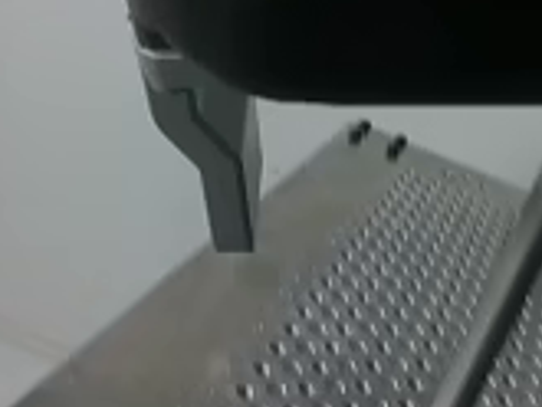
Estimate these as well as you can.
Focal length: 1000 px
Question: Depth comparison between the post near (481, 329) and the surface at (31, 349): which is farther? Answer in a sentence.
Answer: Of the two, the post near (481, 329) and the surface at (31, 349), the farther is the surface at (31, 349).

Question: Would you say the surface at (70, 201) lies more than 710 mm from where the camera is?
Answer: yes

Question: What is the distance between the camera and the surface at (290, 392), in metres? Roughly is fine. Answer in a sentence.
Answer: In this image, the depth of the surface at (290, 392) is roughly 0.40 m.

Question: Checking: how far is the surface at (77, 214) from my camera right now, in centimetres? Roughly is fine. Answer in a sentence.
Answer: The distance from the camera to the surface at (77, 214) is 142 cm.

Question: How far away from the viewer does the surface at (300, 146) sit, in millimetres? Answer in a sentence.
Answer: Looking through the camera, the surface at (300, 146) is about 1281 mm away.

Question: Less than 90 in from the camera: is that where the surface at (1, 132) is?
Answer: yes

